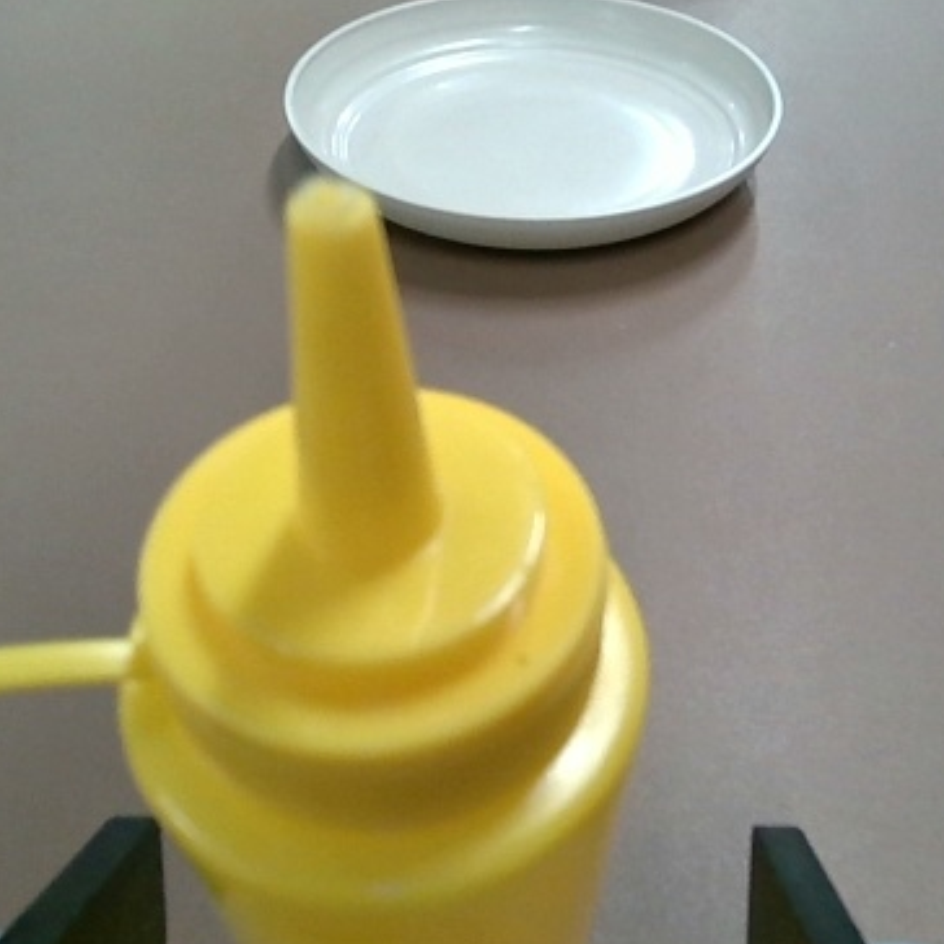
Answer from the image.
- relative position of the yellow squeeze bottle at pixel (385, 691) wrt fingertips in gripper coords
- left: 0.0 cm, then up: 5.6 cm, then back: 8.9 cm
